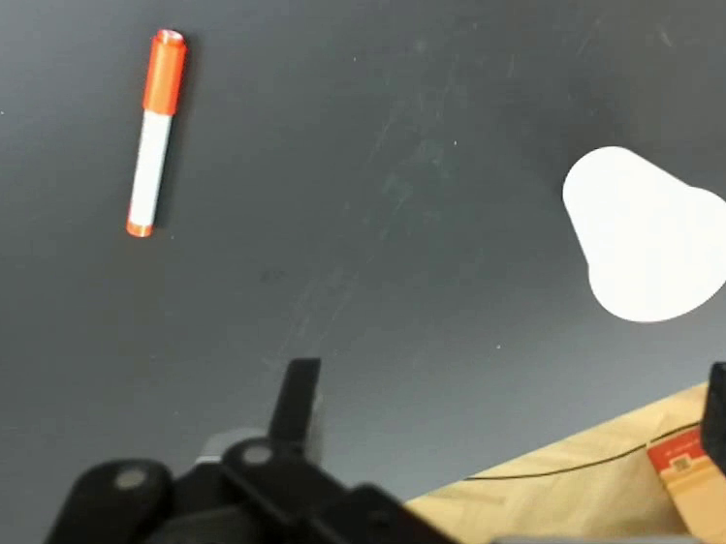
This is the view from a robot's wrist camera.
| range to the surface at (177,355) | 57.4 centimeters |
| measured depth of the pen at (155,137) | 46.8 centimeters |
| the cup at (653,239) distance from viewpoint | 40.3 centimeters |
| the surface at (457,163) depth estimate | 49.9 centimeters |
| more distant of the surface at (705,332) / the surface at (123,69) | the surface at (705,332) |
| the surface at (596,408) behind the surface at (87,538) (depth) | 52.4 centimeters |
